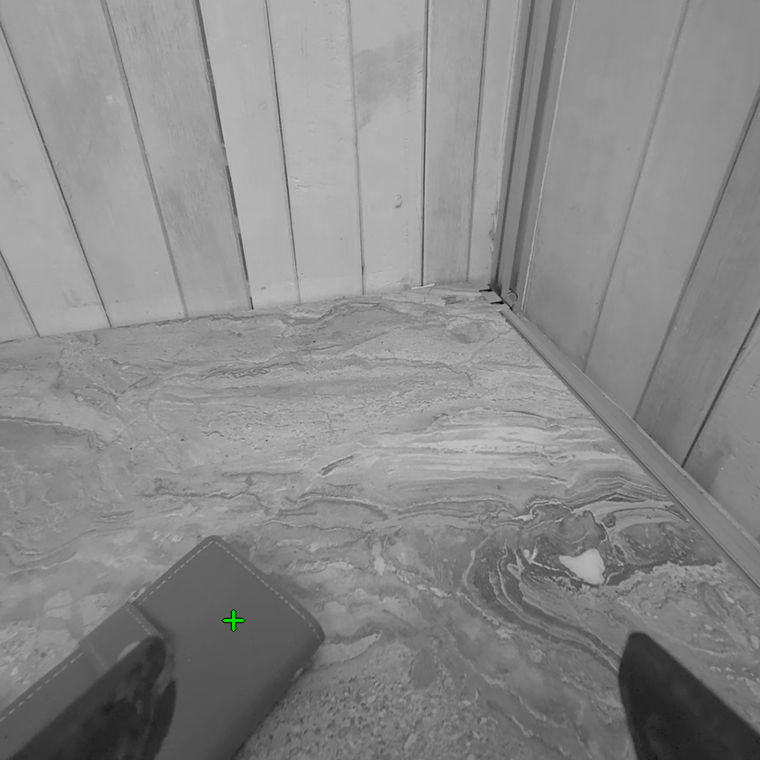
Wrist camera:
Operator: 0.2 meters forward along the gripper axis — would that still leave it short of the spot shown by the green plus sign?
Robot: No.
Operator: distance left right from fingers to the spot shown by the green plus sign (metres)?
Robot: Left by 0.063 meters.
